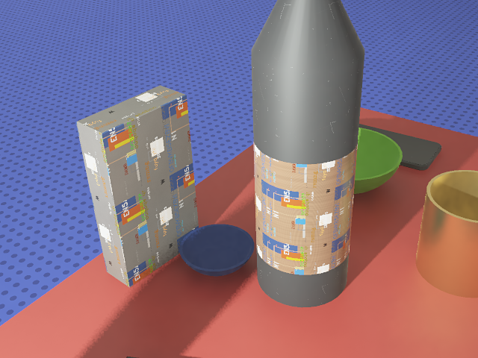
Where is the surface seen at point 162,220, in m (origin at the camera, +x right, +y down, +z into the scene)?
(-0.075, 0.041, 0.586)

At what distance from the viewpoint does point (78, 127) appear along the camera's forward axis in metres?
0.514

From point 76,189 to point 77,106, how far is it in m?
0.781

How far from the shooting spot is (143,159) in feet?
1.767

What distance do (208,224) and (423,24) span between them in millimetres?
3518

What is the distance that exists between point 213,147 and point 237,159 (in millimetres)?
1791

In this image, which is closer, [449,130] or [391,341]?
[391,341]

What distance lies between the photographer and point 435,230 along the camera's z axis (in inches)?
21.43

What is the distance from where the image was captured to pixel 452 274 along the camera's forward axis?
1.800ft

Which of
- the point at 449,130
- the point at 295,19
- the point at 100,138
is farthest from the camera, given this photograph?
the point at 449,130

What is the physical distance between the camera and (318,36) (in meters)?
0.427

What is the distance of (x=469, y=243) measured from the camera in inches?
20.65

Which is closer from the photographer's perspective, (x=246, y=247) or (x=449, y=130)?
(x=246, y=247)

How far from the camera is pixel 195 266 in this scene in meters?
0.574

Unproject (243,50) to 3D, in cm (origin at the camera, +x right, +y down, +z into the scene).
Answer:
(2.9, -76.3, 354.3)

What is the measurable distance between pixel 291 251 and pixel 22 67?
10.733ft

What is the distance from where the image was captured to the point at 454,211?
0.606 m
